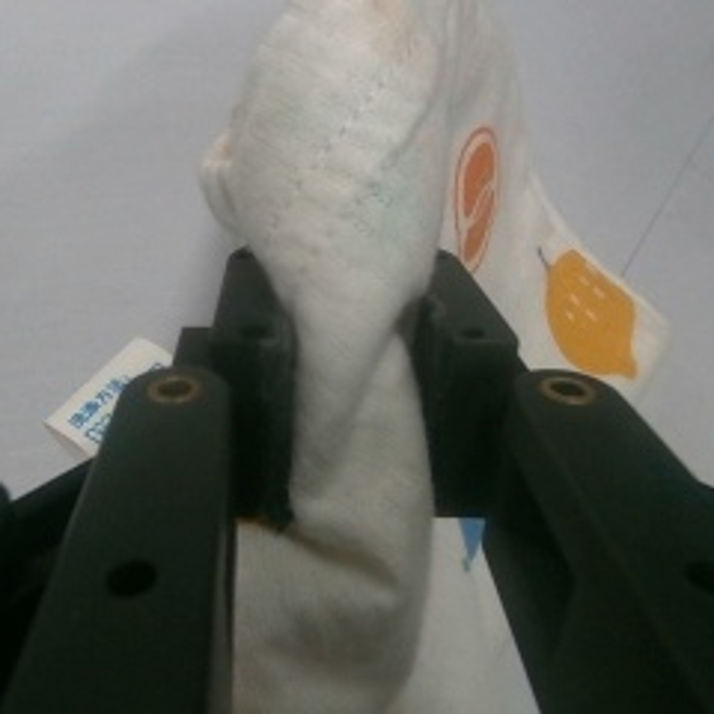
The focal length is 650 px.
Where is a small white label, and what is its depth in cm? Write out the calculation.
Position in the image: (78, 420)
Opposite edges: (63, 444), (157, 349)
Size in pixels = √((157 - 63)² + (444 - 349)²) = 134 px
True size ≈ 2.9 cm
Distance from the camera = focal length · true size / size in pixels = 650 · 2.9 / 134 = 14.1 cm
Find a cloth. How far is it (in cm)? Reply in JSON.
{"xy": [364, 171], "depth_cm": 9.1}
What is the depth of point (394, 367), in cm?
9.2
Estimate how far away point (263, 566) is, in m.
0.089
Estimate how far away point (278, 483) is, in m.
0.089
